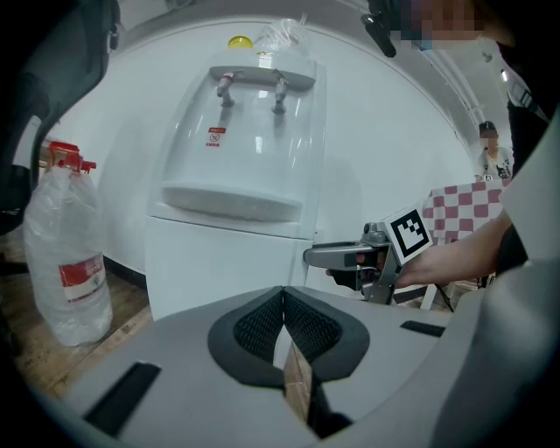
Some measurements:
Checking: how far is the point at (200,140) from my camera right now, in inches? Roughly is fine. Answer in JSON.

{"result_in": 8}

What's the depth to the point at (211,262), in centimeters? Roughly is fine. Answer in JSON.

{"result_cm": 19}

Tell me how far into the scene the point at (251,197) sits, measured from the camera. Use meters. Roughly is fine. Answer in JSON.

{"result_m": 0.17}

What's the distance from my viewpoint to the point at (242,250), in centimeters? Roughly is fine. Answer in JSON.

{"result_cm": 20}

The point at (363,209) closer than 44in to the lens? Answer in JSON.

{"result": true}

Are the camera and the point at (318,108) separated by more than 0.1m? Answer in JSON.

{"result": true}

